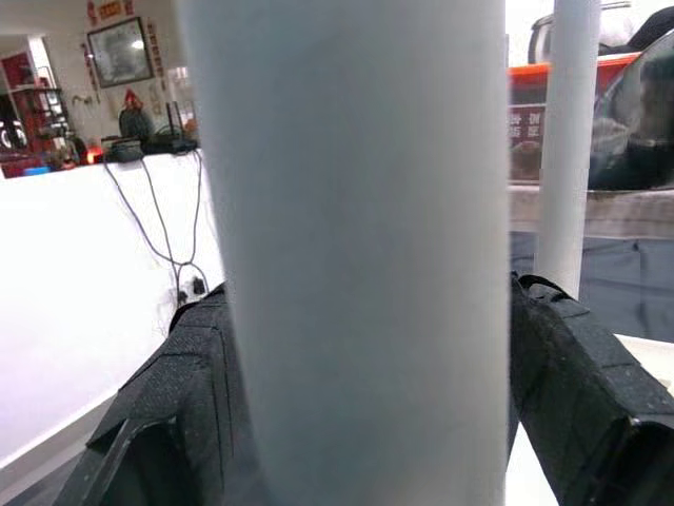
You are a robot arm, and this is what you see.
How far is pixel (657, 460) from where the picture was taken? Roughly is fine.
Looks like 2 in.
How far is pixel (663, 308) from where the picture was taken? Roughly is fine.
Looks like 19 in.
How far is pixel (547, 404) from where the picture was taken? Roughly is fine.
Looks like 3 in.
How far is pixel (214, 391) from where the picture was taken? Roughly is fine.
Looks like 3 in.
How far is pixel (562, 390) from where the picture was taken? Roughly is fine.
Looks like 3 in.
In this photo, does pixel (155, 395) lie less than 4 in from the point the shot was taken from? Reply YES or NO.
YES
